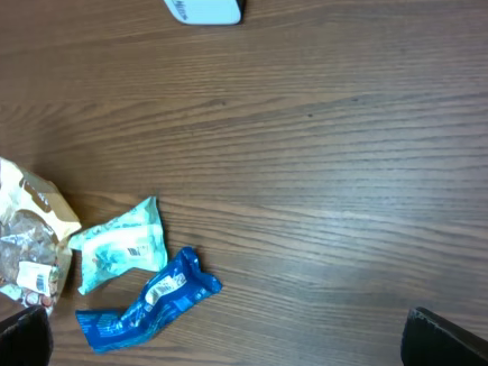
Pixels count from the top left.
Farther from the gripper's fingertips: the pale crinkly packet at pixel (34, 223) or the blue wrapper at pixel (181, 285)?
a. the blue wrapper
b. the pale crinkly packet

b

Imagine someone sliding the pale crinkly packet at pixel (34, 223) over to the teal packet at pixel (121, 245). Right or left, in the image?
a. right
b. left

a

Looking at this image, if the gripper moves 5 inches forward, will the fingertips travel beyond the teal packet at pixel (121, 245)?
a. Yes
b. No

b

